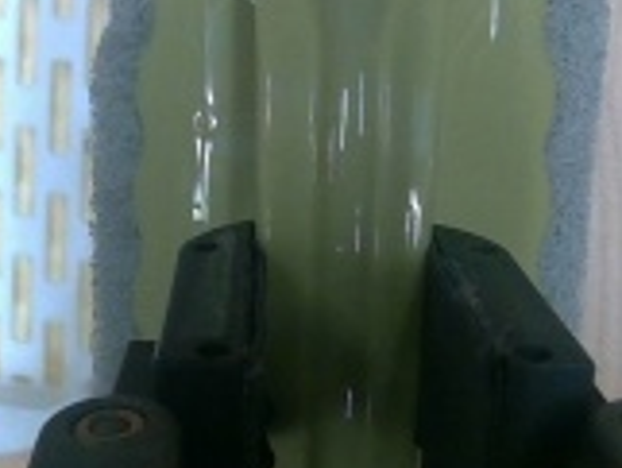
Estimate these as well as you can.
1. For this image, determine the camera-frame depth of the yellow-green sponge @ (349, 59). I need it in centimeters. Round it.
It's roughly 10 centimeters from the lens.
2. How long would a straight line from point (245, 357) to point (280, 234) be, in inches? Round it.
~1 inch
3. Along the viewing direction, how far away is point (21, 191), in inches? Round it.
It's roughly 8 inches from the lens.
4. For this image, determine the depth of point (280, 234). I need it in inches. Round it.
Looks like 4 inches.
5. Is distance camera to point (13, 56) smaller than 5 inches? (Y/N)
N.
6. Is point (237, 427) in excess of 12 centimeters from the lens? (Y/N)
N.
